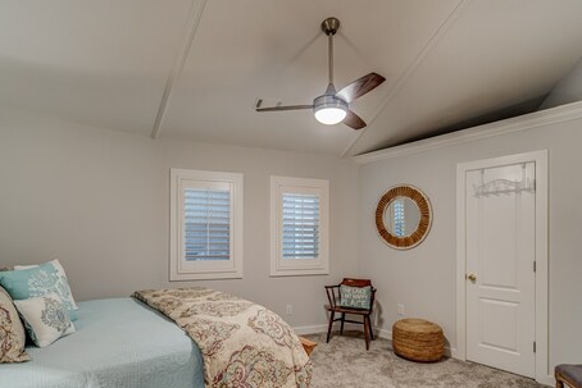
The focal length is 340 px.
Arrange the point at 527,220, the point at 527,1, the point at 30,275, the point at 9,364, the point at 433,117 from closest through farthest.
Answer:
1. the point at 9,364
2. the point at 30,275
3. the point at 527,1
4. the point at 527,220
5. the point at 433,117

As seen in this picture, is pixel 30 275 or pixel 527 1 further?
pixel 527 1

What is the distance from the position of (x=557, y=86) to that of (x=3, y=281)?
485 centimetres

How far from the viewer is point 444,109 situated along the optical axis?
12.5ft

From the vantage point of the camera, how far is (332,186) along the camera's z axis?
15.8 feet

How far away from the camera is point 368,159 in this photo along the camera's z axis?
187 inches

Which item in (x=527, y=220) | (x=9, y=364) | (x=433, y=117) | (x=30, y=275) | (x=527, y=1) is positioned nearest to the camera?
(x=9, y=364)

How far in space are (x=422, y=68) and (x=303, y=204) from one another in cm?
218

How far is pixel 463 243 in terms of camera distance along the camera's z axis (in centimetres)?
363

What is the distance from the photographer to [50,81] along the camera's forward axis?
295cm

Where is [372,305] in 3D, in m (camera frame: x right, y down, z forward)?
(1.05, 1.44, 4.21)

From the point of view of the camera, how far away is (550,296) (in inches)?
118

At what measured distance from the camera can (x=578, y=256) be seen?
2.88 m

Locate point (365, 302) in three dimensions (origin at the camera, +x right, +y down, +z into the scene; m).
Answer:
(0.93, 1.36, 4.06)

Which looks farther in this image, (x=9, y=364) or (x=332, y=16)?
(x=332, y=16)

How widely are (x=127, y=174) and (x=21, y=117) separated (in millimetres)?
1022

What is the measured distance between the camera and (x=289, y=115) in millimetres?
3904

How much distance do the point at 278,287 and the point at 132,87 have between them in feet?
9.15

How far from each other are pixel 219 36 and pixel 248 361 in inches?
92.4

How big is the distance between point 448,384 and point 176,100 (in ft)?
12.0

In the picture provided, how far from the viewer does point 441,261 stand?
12.5 ft

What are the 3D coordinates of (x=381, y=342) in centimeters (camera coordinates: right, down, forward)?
(114, 188, 408)

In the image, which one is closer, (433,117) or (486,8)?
(486,8)
